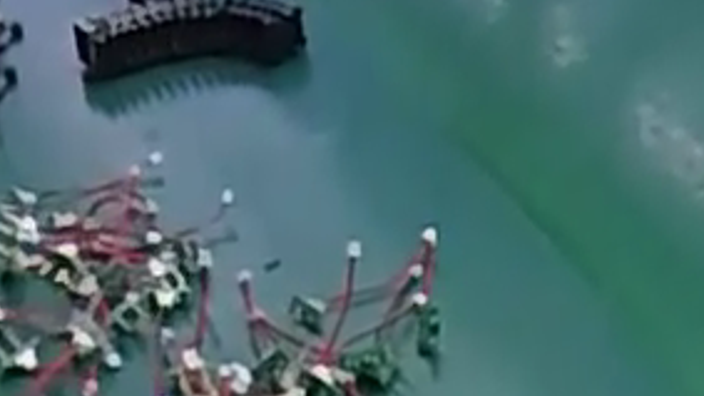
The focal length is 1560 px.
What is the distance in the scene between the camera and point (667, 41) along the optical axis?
1.377 meters

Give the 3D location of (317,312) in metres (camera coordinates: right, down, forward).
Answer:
(-0.012, 0.040, 0.552)

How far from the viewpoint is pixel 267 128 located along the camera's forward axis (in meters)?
0.681

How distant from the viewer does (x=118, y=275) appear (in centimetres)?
57.0

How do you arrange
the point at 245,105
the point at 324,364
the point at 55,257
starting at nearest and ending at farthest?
the point at 324,364, the point at 55,257, the point at 245,105

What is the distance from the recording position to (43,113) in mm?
695

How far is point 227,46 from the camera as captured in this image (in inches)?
28.01

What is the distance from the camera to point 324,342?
536 millimetres

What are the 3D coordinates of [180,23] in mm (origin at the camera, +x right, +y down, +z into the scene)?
(-79, -80, 716)

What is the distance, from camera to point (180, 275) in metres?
0.566

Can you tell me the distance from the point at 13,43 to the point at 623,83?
0.836m

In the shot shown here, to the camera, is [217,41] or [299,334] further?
[217,41]

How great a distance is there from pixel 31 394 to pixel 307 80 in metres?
0.222

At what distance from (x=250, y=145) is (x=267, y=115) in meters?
0.021

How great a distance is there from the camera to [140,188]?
61.4cm

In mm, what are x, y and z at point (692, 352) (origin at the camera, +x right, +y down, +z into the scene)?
(289, 131, 1328)

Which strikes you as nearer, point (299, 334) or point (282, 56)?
point (299, 334)

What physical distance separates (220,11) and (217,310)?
20.5 centimetres

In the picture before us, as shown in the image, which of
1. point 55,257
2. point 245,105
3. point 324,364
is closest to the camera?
point 324,364

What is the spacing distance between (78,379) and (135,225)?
92mm

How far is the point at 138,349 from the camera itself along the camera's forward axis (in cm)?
54.0

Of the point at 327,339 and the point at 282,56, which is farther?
the point at 282,56

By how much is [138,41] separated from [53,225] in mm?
141
